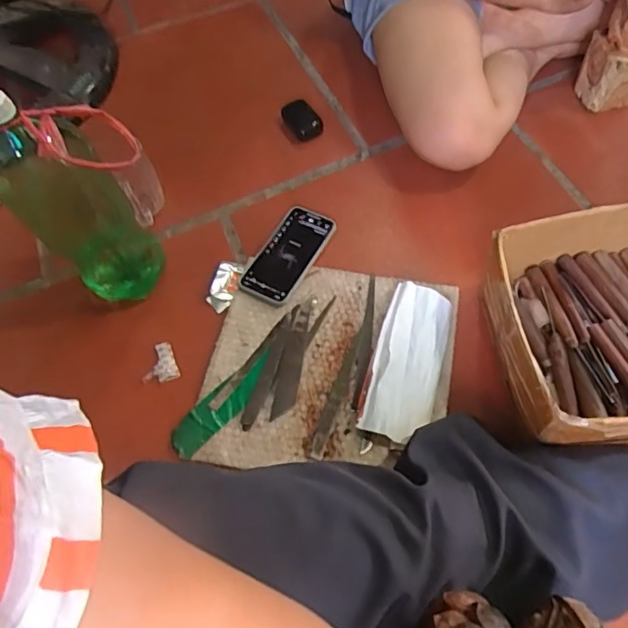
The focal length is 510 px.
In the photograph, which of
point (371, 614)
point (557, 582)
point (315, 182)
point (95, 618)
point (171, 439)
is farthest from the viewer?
point (315, 182)

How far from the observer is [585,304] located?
598 mm

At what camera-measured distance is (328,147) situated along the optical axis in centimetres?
82.0

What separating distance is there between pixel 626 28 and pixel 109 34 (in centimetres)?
88.5

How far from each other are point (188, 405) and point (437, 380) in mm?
309

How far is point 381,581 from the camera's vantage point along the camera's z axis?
0.431 m

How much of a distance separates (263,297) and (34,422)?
46.1 centimetres

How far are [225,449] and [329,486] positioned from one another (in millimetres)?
211

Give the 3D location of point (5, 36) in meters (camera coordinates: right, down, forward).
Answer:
(-0.495, -0.460, 0.851)

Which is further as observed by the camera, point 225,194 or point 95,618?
point 225,194

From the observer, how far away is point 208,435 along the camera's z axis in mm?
657

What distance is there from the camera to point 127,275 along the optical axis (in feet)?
2.396

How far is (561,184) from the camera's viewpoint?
2.438 feet

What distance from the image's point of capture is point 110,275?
2.391ft

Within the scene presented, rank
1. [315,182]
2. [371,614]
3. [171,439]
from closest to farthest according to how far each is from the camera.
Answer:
[371,614]
[171,439]
[315,182]

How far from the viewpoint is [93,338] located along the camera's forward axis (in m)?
0.731

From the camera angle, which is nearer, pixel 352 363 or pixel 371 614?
pixel 371 614

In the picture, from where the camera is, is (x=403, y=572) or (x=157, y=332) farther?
(x=157, y=332)

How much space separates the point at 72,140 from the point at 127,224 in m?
0.160

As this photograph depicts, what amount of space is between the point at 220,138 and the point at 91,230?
269mm

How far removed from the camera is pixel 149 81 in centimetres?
83.8

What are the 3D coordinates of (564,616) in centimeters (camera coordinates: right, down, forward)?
(19.2, 22.3, 40.2)

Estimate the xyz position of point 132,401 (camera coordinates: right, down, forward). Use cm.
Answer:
(-21.8, 9.9, 69.7)
